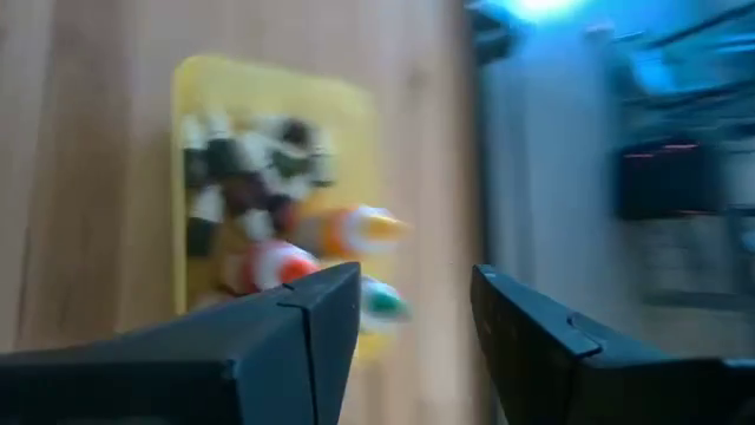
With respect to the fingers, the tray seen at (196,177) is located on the left.
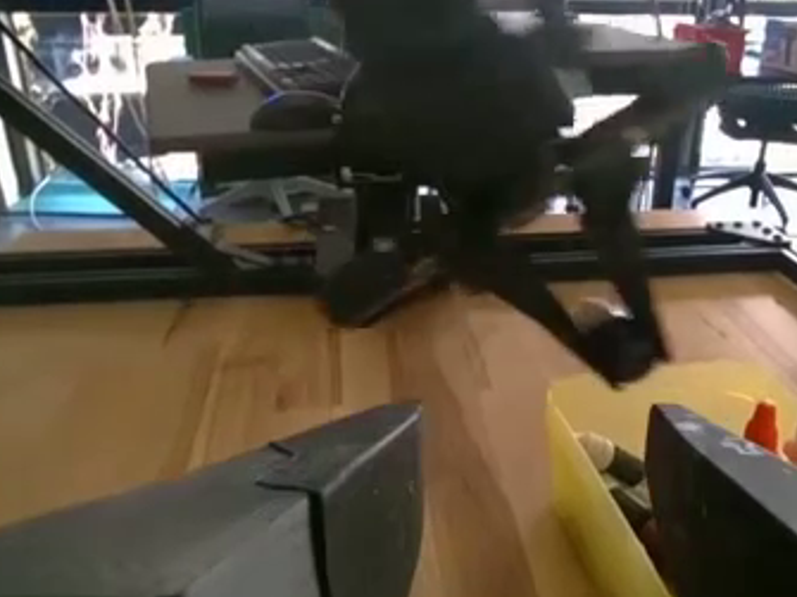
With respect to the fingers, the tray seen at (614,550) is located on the right.
